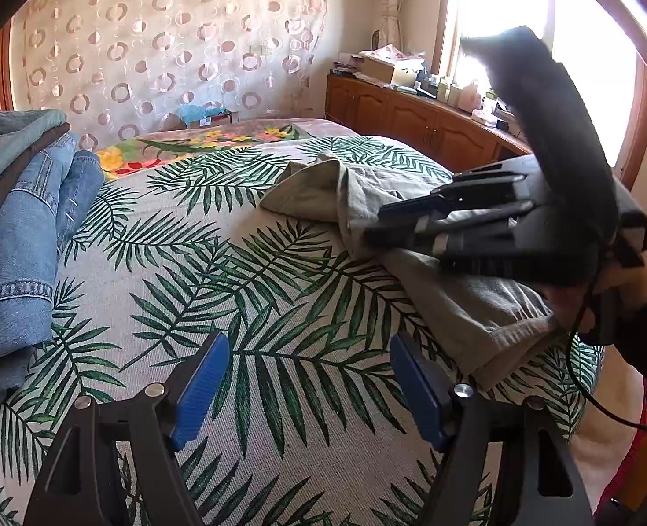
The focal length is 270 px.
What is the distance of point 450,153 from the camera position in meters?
1.205

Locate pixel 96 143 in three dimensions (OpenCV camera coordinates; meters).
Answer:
(-1.531, -0.839, 1.233)

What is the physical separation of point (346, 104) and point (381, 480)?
2.081 meters

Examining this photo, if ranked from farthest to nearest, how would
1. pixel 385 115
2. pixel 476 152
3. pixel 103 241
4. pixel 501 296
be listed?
pixel 385 115, pixel 476 152, pixel 103 241, pixel 501 296

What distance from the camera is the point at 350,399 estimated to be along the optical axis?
0.412ft

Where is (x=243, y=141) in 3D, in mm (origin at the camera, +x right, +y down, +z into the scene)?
(-320, -499, 1002)

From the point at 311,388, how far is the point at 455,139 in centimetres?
140.3

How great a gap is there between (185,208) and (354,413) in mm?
215

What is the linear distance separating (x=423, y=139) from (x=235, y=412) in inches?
60.79

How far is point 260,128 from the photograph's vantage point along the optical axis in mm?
1136

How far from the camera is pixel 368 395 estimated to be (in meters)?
0.128

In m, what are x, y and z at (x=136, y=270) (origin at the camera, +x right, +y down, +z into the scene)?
(-0.134, 0.005, 0.163)

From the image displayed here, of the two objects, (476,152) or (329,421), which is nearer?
(329,421)

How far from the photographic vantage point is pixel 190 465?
8.9cm

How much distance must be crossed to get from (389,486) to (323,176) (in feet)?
0.721

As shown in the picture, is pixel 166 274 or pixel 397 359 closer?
pixel 397 359

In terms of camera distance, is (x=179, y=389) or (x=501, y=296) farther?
(x=501, y=296)

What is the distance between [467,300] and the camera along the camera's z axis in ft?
0.491

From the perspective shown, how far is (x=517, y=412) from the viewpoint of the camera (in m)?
0.060

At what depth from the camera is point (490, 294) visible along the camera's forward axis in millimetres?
151

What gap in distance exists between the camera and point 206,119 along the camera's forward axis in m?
1.451

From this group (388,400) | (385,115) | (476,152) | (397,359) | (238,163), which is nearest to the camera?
(397,359)

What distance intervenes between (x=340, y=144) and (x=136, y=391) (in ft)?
1.249
